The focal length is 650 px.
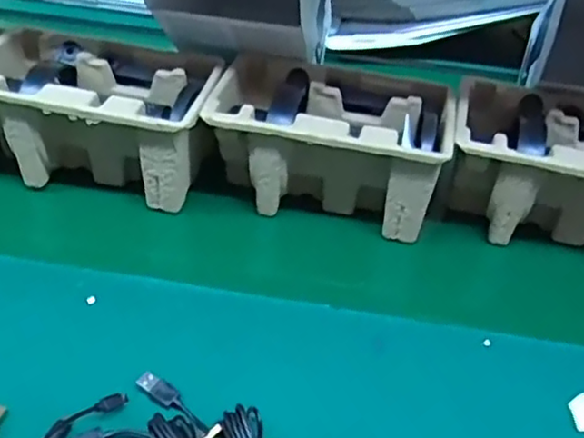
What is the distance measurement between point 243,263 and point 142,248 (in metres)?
0.101

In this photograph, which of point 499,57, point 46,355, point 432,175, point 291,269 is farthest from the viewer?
point 499,57

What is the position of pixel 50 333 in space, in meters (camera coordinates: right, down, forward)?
(-0.195, 0.092, 0.525)

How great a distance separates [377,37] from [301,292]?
1.696ft

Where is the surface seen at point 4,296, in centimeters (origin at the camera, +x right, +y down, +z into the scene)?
(-23.7, 6.4, 53.7)

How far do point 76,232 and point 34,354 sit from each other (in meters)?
0.153

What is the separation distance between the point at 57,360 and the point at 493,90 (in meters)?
0.493

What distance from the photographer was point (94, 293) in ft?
1.758

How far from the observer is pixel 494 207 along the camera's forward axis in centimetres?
61.5

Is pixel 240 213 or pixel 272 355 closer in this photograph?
pixel 272 355

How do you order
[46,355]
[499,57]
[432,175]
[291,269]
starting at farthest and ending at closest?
[499,57]
[291,269]
[432,175]
[46,355]

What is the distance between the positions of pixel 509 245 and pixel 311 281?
19.5 centimetres

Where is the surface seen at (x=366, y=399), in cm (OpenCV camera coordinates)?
(6.1, 14.7, 53.2)

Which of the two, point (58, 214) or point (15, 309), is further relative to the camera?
point (58, 214)

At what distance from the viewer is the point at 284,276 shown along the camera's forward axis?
63.2 centimetres

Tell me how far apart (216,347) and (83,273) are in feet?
0.420

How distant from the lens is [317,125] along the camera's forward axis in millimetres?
582

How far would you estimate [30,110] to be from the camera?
58.2 centimetres

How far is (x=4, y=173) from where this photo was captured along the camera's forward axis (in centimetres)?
65.8

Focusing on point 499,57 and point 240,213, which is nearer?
point 240,213

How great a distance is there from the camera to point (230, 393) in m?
0.535

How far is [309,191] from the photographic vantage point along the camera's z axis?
655mm

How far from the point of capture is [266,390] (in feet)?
1.762
